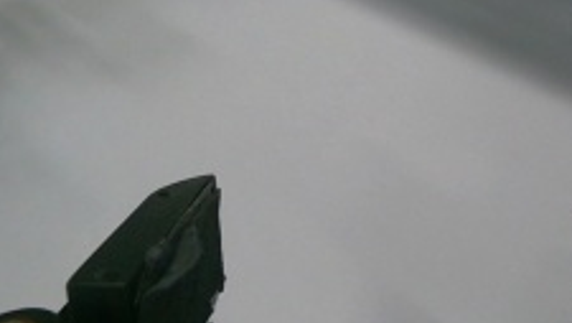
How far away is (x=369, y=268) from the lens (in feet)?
0.64

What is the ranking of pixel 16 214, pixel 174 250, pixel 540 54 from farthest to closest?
pixel 16 214 > pixel 540 54 > pixel 174 250

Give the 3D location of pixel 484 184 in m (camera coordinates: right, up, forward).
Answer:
(0.073, -0.008, 0.196)

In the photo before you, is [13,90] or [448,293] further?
[13,90]

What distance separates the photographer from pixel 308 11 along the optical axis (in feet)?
0.92

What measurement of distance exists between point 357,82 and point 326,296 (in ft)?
0.32

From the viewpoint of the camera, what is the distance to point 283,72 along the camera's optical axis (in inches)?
10.36

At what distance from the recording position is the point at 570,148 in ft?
0.62

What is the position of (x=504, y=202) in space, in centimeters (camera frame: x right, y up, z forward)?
(7.8, -1.5, 18.9)

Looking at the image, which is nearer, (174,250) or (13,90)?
(174,250)

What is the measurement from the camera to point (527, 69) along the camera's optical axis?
21.4 cm

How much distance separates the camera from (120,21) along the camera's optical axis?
0.33 m

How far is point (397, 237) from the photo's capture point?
0.649 ft

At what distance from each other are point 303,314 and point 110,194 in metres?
0.11

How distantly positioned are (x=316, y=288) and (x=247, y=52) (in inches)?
5.17

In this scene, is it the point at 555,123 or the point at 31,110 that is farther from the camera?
the point at 31,110

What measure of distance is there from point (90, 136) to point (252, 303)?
132 millimetres

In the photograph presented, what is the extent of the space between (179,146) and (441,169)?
0.397ft

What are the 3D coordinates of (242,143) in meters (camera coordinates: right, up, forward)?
(-0.018, 0.008, 0.249)

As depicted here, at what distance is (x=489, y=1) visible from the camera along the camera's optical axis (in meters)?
0.24

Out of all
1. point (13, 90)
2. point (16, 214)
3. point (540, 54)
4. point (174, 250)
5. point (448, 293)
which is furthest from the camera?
point (13, 90)

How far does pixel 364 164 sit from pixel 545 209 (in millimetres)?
71

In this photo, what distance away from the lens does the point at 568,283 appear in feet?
0.55
